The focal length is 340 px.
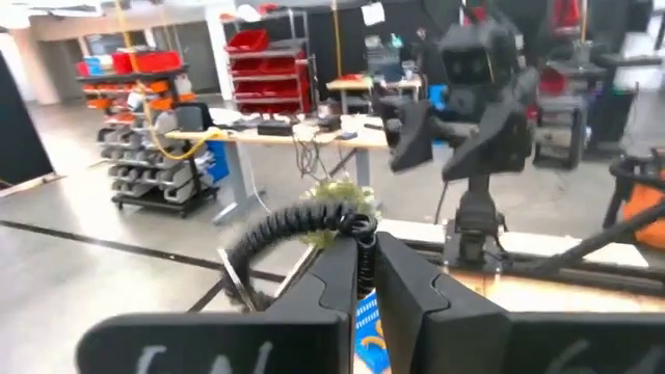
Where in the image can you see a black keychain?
(296, 224)

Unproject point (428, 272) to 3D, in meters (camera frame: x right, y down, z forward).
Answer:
(0.021, 0.018, 0.074)

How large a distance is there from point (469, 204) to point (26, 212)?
432.5 centimetres

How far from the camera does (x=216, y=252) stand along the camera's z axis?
2.45m

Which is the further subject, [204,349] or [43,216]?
[43,216]

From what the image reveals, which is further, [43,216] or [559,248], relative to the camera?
[43,216]

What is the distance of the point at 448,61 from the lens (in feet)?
0.98

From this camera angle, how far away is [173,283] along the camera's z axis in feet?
7.12

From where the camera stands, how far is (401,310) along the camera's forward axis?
0.237 ft

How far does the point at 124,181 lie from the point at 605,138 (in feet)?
16.05

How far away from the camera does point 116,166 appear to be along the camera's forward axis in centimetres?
308.8

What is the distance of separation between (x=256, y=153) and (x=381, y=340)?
4.08m

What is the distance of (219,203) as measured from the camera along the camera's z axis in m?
3.23

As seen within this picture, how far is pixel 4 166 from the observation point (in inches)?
147.59

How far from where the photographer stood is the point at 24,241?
110.91 inches

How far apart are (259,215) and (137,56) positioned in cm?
148.5

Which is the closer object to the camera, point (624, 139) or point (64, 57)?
point (624, 139)

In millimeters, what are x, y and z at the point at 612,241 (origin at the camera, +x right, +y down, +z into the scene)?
(525, 98, 631)
